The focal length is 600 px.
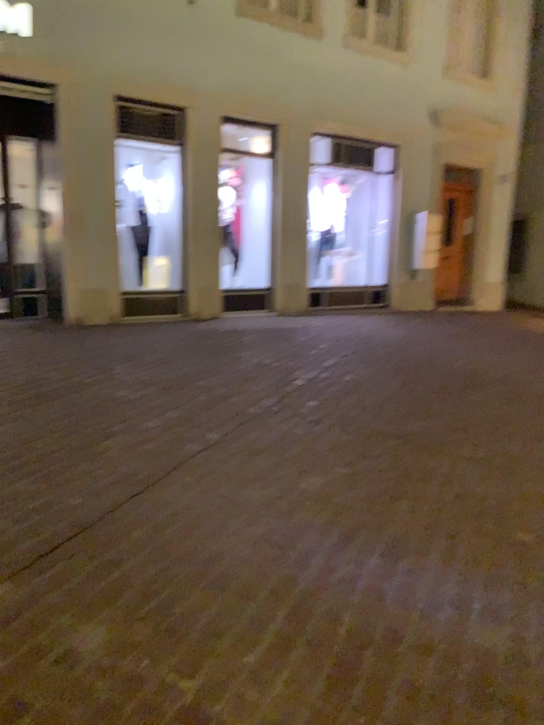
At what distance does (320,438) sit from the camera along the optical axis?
3920 millimetres

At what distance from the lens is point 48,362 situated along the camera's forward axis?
4.74 metres

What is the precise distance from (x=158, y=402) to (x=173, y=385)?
405mm

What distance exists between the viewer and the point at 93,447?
3361 mm

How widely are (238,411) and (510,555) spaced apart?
2054 mm

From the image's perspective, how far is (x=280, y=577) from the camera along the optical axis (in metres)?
2.40

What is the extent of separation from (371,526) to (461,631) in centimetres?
73

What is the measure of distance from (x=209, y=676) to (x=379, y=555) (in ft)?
3.49

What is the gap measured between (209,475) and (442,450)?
64.1 inches

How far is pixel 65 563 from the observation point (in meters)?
2.31

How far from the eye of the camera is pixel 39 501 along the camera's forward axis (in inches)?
107

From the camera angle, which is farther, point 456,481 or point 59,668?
point 456,481

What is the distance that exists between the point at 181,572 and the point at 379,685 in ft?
2.79

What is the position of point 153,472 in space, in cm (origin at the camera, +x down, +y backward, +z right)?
(62, -314, -61)

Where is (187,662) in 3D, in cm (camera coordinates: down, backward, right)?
(96, -188, -26)

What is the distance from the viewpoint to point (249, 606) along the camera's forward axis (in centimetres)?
219

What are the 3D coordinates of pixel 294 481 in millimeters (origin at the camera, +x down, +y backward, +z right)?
(683, -3252, 128)

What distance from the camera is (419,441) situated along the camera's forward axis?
13.4ft

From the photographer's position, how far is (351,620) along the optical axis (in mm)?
2184
